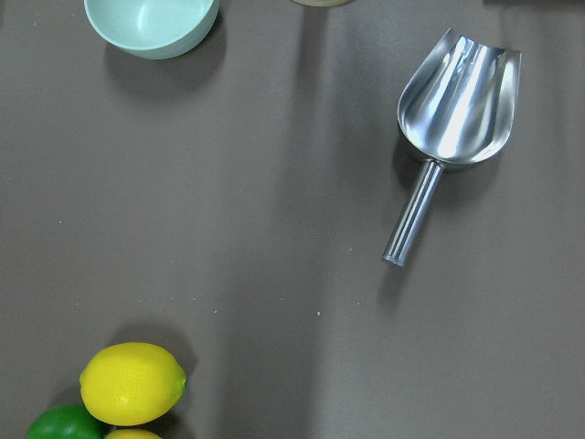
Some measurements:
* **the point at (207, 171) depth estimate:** 16.8 inches.
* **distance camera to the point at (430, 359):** 14.8 inches.
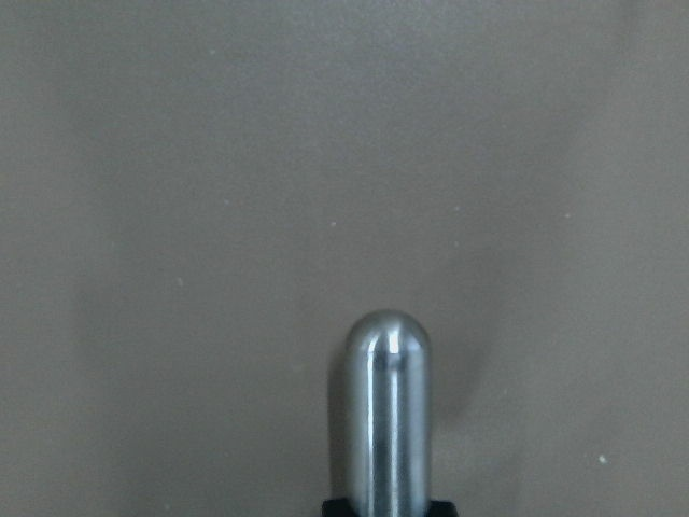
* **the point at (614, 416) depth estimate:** 6.8 inches.
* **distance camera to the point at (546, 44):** 6.1 inches.
